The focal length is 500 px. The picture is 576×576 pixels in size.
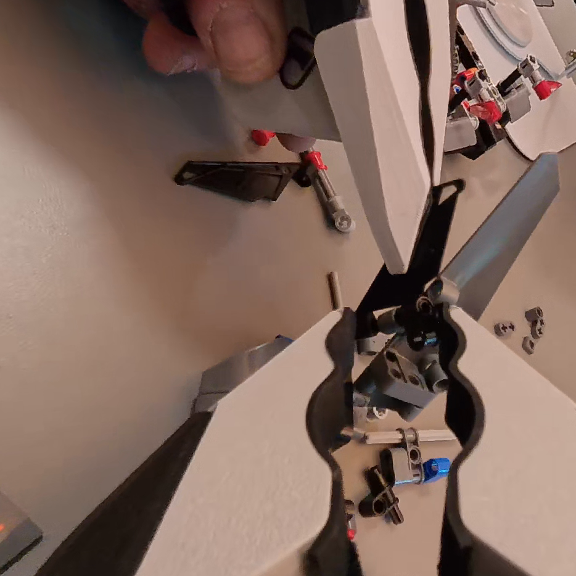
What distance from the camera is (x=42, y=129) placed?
17.8 centimetres

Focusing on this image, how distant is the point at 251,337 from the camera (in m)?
0.18

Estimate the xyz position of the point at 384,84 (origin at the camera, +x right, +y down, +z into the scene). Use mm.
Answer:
(25, -48, 125)

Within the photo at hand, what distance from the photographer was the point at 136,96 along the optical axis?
0.655 ft

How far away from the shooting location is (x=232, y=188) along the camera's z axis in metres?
0.20

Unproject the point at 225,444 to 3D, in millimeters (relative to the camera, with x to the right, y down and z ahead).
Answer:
(-10, 28, 86)

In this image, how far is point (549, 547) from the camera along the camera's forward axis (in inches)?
2.28

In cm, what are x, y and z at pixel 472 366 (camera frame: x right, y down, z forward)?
(4.0, 1.7, 9.8)

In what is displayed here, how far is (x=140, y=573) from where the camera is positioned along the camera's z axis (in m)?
0.07

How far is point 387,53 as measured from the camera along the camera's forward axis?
0.406ft

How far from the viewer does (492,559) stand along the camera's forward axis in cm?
5.8

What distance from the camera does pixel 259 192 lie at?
0.678 ft
